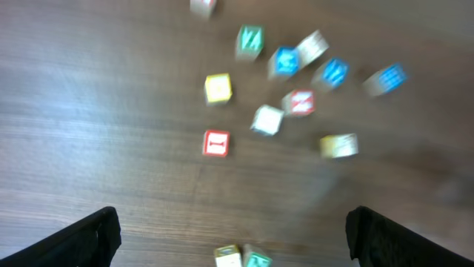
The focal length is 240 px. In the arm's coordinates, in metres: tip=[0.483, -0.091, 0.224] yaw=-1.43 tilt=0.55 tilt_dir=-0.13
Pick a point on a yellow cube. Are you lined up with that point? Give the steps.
Yellow cube: pixel (218, 88)
Going straight down, the gripper lands at: (207, 170)
Gap right in the image ≈ 0.009 m
Gap up in the image ≈ 0.108 m
Image right, in the arm's axes = (cos(yaw), sin(yaw)) = (cos(-1.43), sin(-1.43)) = (0.140, -0.990)
Image up, in the arm's axes = (-sin(yaw), cos(yaw)) = (0.990, 0.140)
Move = gap right · image right + gap up · image up = 0.009 · (0.140, -0.990) + 0.108 · (0.990, 0.140) = (0.108, 0.006) m
Goal = tip + move = (0.483, -0.091) + (0.108, 0.006) = (0.591, -0.085) m
Distance to move = √(0.108² + 0.006²) = 0.108 m
Lined up (within 0.02 m)? 0.108 ≥ 0.02, so no
